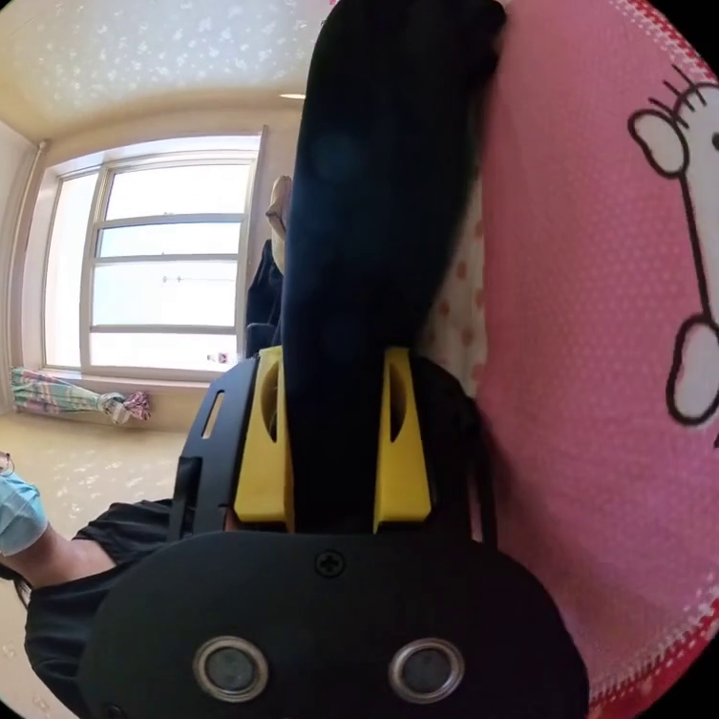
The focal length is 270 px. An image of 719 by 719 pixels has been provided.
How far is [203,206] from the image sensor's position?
4.900 ft

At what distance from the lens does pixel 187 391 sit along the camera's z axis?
1486 mm

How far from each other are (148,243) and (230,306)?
806 millimetres

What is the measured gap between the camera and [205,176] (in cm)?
144.4

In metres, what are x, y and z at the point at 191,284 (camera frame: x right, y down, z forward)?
(-1.141, -0.523, 1.560)

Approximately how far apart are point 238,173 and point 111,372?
68.23 inches

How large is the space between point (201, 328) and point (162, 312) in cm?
32.9

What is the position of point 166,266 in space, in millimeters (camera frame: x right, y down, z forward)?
(-1322, -651, 1482)

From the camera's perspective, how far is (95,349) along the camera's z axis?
1.369 meters

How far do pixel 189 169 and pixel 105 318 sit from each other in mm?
1268

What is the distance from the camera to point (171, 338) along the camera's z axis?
155.6 centimetres

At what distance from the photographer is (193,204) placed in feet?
4.816

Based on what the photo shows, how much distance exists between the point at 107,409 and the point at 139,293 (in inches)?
32.88

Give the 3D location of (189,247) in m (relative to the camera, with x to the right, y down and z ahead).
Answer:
(-1.157, -0.781, 1.515)

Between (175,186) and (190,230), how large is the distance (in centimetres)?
39.7

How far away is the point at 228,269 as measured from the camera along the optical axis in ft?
5.330

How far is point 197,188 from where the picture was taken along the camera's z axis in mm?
1452

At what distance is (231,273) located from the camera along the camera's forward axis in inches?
64.36
